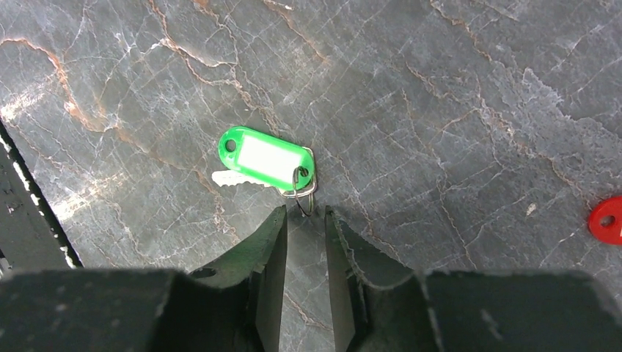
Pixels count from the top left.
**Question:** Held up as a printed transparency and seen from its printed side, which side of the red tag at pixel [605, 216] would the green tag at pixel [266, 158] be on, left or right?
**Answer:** left

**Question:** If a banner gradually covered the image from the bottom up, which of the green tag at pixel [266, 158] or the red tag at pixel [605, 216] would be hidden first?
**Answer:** the red tag

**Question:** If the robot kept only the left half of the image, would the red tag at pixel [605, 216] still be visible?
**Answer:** no

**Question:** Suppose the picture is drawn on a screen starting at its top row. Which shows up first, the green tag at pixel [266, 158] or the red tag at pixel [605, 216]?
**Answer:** the green tag

